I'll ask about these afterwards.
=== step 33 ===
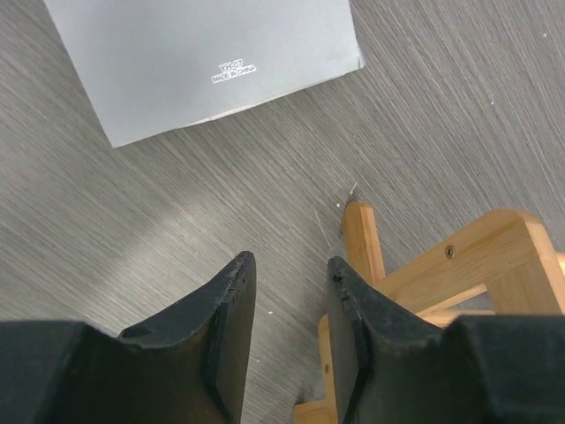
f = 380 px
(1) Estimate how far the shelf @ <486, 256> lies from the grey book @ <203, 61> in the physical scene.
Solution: The distance is about 6.9 inches.
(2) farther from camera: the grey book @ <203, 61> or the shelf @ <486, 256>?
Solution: The grey book is farther.
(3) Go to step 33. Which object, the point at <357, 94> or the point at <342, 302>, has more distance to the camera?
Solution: The point at <357, 94>, it's more distant.
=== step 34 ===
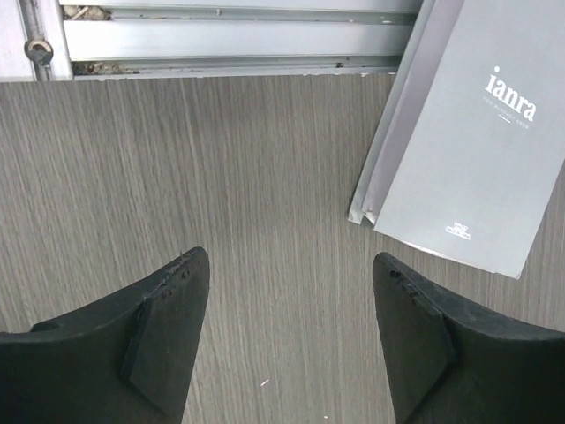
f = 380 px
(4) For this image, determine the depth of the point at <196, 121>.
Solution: I'd estimate 9.3 inches.
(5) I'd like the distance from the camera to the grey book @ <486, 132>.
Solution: About 10.4 inches from the camera.
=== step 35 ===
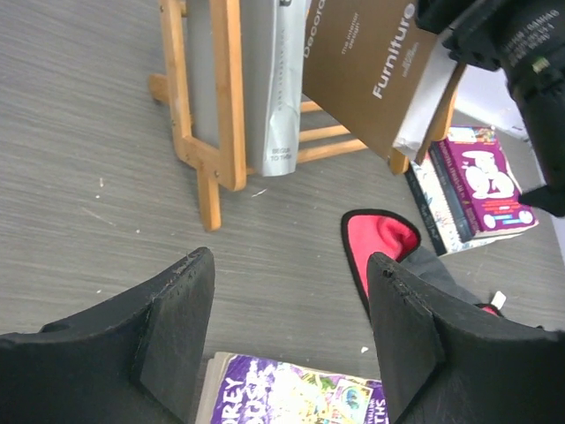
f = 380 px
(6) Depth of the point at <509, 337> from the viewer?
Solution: Its depth is about 2.4 inches.
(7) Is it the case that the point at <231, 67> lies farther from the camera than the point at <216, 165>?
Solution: no
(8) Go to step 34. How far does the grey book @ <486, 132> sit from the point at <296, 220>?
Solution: Approximately 5.9 inches.
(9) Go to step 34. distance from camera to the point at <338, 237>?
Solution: That's 11.2 inches.
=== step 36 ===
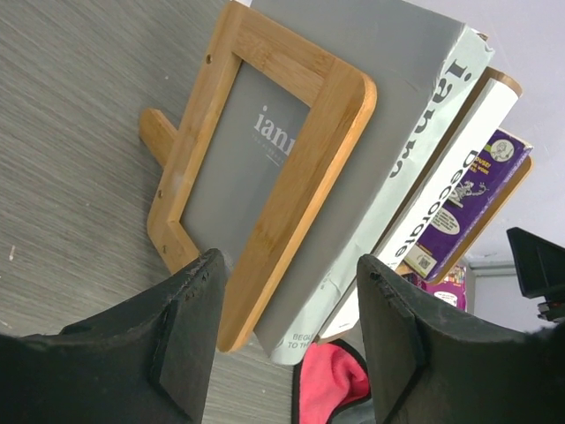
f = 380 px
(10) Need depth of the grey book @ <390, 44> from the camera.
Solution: Estimated at 7.1 inches.
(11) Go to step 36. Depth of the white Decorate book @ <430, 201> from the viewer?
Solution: 9.2 inches, roughly.
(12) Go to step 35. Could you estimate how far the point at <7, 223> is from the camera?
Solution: 14.5 inches from the camera.
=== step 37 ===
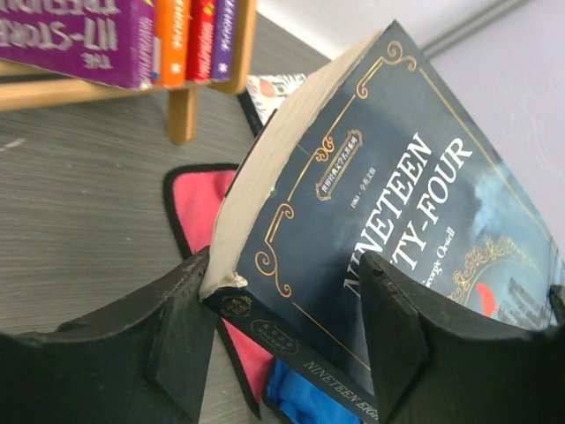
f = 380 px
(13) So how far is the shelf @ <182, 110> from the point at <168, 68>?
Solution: Approximately 4.6 inches.
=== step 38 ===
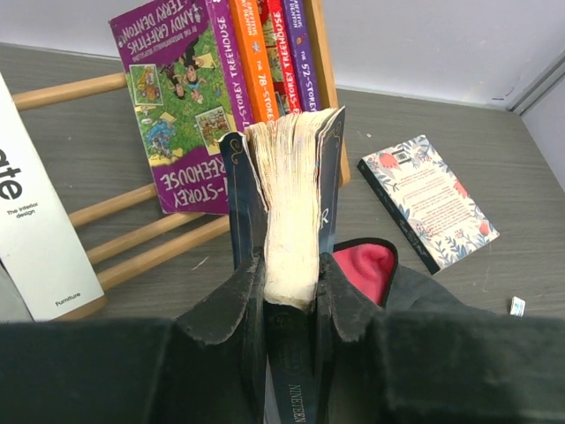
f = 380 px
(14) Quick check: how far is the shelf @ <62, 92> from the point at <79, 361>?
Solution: Looks like 15.4 inches.
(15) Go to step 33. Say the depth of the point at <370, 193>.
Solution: 12.0 inches or so.
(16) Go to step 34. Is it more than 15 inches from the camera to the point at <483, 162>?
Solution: no
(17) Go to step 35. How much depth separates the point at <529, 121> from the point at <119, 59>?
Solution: Approximately 11.2 inches.
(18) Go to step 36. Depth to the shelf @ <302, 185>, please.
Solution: The shelf @ <302, 185> sits about 7.9 inches away.
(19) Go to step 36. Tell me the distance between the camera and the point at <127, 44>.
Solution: Close to 14.3 inches.
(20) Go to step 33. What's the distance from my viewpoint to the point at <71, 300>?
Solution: Approximately 10.2 inches.
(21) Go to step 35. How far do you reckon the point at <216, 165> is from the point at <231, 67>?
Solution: Straight line: 4.0 inches.
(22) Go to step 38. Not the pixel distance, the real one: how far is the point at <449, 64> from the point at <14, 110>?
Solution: About 27.3 inches apart.
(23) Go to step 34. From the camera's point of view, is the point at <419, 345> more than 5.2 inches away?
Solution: no
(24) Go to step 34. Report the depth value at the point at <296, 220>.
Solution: 10.6 inches from the camera.
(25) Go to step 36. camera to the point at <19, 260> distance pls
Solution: Somewhere near 11.0 inches.
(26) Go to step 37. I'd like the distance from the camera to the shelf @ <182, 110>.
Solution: The camera is 15.2 inches from the shelf @ <182, 110>.
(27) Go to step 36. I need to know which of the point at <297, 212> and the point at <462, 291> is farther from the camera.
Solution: Looks like the point at <462, 291>.
